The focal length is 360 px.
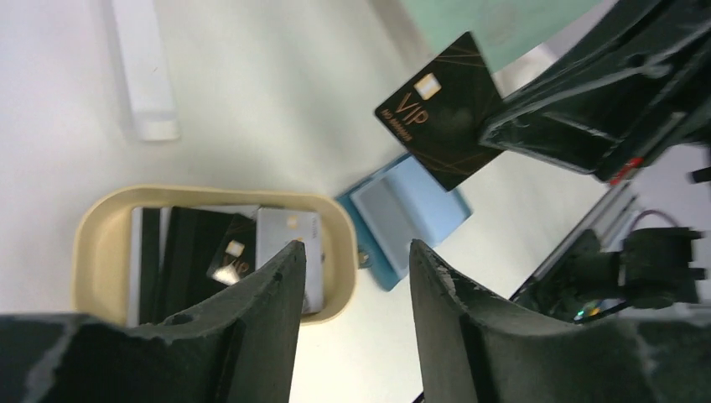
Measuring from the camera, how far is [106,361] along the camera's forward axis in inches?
1.46

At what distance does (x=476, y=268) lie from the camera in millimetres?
431

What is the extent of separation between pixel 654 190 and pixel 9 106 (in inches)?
35.58

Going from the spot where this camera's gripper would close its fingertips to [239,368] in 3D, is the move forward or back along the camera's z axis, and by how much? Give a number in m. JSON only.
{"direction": "back", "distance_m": 0.083}

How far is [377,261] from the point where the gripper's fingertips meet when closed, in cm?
20.4

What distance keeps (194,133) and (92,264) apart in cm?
12.3

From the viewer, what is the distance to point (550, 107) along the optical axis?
7.49 inches

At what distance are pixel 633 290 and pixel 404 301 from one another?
28.4 centimetres

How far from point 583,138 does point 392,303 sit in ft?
0.737

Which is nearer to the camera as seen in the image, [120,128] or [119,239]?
[119,239]

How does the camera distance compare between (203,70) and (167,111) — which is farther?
(203,70)

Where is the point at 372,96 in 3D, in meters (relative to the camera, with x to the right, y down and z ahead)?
(0.013, -0.120, 0.408)

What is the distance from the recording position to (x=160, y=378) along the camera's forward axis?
1.83 inches

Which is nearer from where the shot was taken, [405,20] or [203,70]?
[203,70]

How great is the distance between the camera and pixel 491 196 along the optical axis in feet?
1.558

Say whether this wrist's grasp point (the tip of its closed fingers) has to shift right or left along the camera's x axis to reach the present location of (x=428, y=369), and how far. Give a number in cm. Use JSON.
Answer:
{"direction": "right", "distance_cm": 2.1}

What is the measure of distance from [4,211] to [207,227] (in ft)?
0.391

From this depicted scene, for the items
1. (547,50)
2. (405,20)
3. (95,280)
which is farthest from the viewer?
(547,50)

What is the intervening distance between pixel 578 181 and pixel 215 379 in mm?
670

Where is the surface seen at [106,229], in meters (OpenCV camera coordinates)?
(-0.173, 0.018, 0.243)

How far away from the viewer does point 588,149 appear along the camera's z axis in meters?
0.212

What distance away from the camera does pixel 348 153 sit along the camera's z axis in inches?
14.71

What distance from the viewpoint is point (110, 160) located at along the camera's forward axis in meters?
0.262

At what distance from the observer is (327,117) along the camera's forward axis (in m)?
0.370

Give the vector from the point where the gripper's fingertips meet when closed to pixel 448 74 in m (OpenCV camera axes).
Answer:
(0.042, -0.077, 0.015)

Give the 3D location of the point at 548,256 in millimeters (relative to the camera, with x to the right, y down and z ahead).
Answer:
(266, 76, 511)

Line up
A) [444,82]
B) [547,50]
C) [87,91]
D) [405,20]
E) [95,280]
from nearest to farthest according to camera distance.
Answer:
1. [444,82]
2. [95,280]
3. [87,91]
4. [405,20]
5. [547,50]
